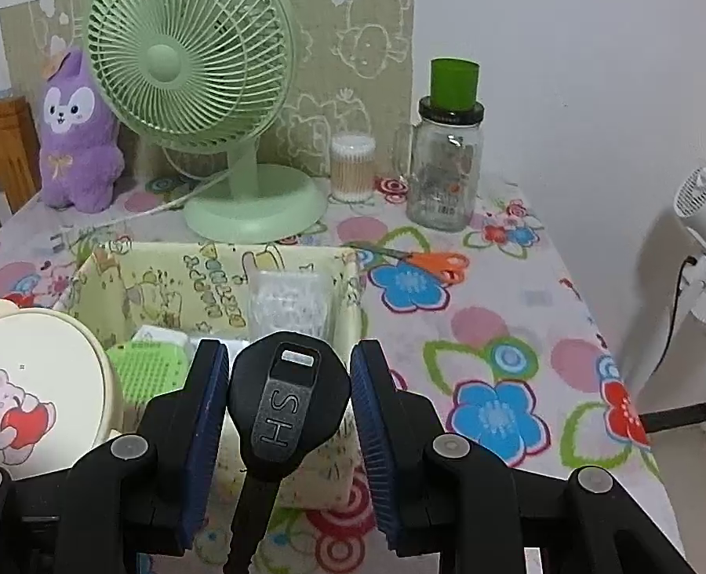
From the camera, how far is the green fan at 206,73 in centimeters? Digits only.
36.0
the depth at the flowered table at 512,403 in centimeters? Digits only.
35.3
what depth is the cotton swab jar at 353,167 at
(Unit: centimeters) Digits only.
56.9
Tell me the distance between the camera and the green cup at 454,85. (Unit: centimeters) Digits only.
45.2
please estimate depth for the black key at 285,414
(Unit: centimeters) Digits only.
11.3
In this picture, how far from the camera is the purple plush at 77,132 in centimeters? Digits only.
51.0
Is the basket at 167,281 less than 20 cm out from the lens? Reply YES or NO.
NO.
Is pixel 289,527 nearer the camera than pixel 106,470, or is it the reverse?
pixel 106,470
